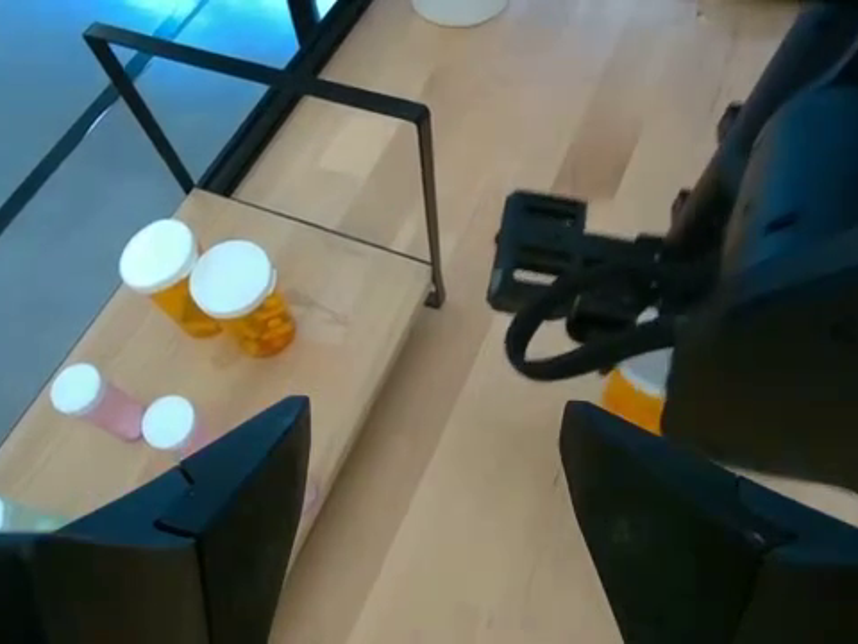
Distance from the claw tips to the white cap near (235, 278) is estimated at 0.225 metres.
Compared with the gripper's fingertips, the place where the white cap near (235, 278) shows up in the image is higher.
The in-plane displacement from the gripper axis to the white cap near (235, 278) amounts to 0.092 metres to the left and 0.026 metres down.
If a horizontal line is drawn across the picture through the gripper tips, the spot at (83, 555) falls below it.
